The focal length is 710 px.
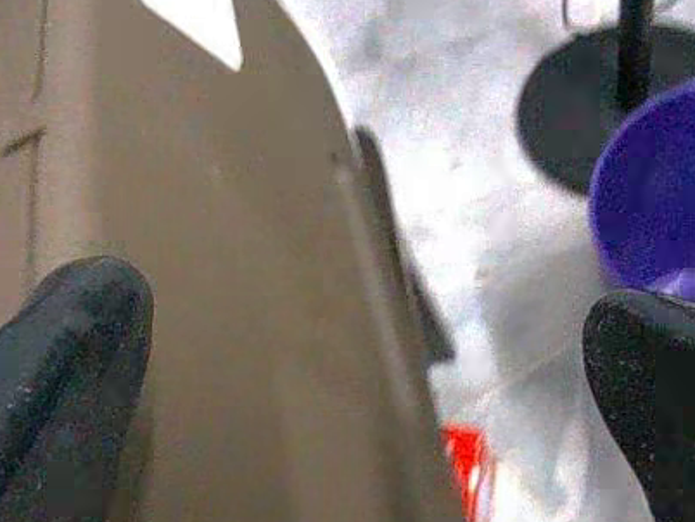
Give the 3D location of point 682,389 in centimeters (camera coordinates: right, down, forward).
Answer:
(3.8, 1.5, 8.0)

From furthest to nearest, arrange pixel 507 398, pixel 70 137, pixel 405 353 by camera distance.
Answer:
1. pixel 507 398
2. pixel 405 353
3. pixel 70 137

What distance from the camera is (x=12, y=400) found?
6.3cm

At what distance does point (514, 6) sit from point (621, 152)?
55.1cm

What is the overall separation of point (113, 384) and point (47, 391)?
0.019 m

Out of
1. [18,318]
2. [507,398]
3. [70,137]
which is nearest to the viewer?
[18,318]

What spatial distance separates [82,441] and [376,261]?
0.247m

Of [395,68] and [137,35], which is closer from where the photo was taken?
[137,35]

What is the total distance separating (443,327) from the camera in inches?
32.18

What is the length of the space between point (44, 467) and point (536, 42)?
41.93 inches

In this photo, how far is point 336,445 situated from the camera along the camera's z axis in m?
0.217

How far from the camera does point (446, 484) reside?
281 mm

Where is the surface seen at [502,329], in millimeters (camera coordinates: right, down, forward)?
(187, 84, 856)

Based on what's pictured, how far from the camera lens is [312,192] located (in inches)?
11.48

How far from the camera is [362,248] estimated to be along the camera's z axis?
312 mm

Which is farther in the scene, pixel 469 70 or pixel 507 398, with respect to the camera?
pixel 469 70

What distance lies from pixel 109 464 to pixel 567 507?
75.6cm

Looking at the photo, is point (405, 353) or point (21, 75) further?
point (405, 353)

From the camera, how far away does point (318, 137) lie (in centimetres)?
33.0

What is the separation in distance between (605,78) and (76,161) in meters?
0.894

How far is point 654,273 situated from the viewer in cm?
79.7

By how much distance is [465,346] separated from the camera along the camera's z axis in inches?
33.79

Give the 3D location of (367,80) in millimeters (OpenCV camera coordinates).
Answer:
(30, -276, 1081)
